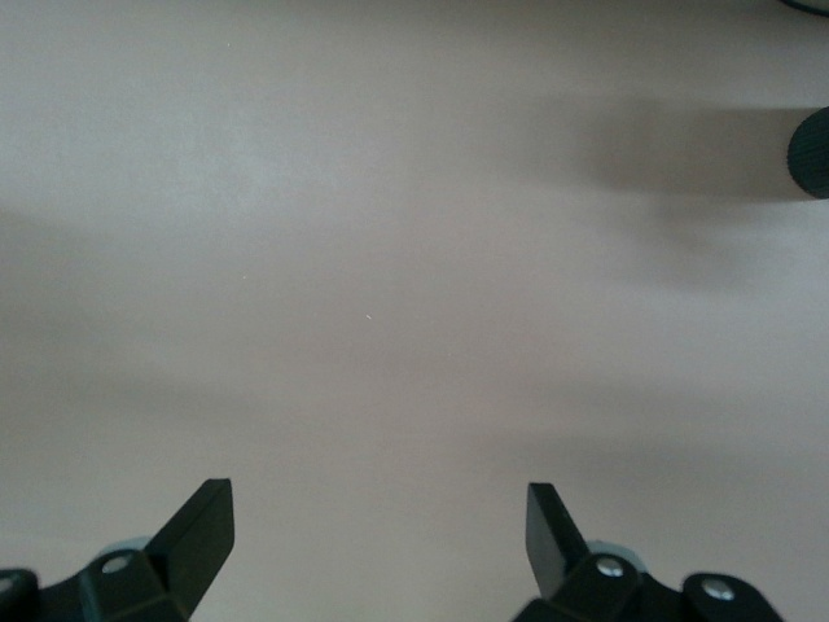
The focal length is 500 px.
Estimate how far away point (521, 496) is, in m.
0.59
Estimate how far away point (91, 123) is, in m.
0.57
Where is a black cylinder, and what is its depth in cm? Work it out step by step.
Pixel: (807, 161)
Opposite edges: (808, 117), (808, 193)
Span in pixels = 193 − 117 = 76 px
Real span ≈ 7.8 cm
Distance from the camera = focal length × real span ÷ span in pixels = 500 × 7.8 ÷ 76 = 51.3 cm
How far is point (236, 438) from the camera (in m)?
0.60
